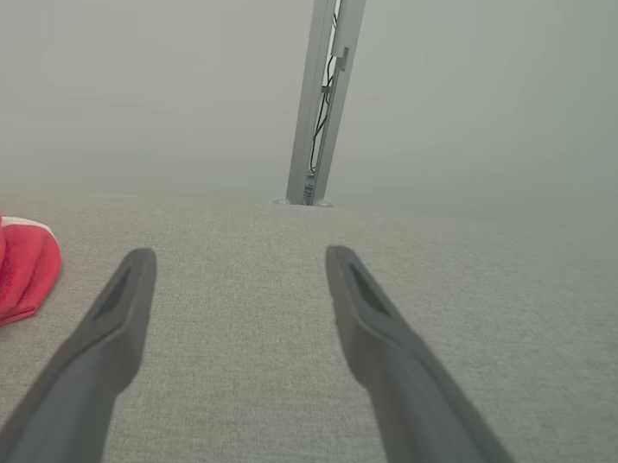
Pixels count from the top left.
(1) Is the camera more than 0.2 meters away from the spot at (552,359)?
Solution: yep
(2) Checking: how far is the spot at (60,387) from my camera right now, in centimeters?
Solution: ~6.4 centimeters
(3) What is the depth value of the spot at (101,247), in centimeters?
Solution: ~32.5 centimeters
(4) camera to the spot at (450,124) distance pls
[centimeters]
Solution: ~71.8 centimeters
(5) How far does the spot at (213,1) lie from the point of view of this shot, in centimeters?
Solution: ~57.2 centimeters
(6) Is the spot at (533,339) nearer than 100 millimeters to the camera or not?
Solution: nope
